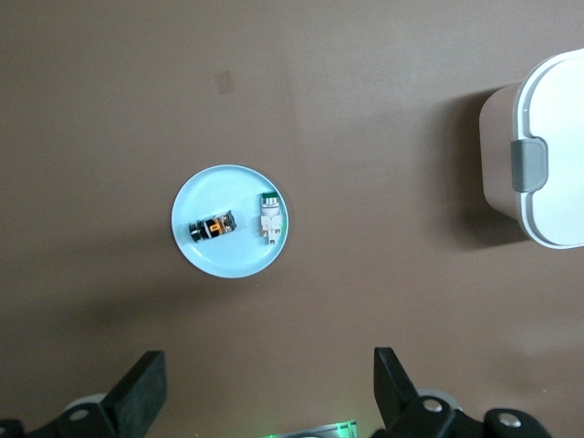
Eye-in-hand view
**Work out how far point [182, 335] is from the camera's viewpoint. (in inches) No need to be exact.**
25 inches.

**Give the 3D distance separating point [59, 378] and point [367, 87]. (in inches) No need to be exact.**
Looks like 29 inches.

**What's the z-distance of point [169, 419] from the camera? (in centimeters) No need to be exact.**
Looks like 66 centimeters.

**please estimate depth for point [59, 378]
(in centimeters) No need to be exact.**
63 centimeters.

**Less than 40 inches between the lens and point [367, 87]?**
Yes.

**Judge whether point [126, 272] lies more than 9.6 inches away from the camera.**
Yes.

